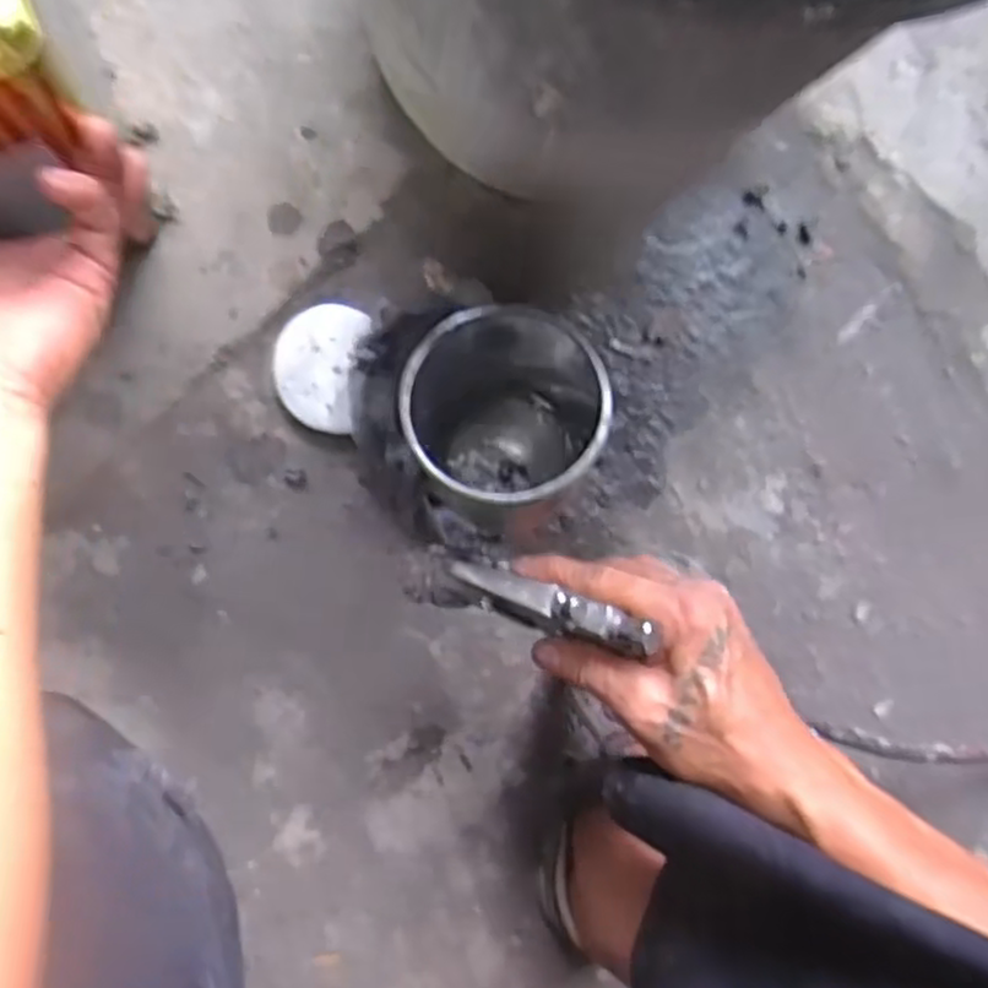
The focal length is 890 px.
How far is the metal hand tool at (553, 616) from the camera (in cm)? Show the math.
Edges: (448, 572), (658, 649)
Physical span across the view ≈ 10.1 cm
Span in the image = √((658 − 448)² + (649 − 572)²) = 224 px
Distance = focal length × physical span ÷ span in the image = 890 × 10.1 ÷ 224 = 40.1 cm
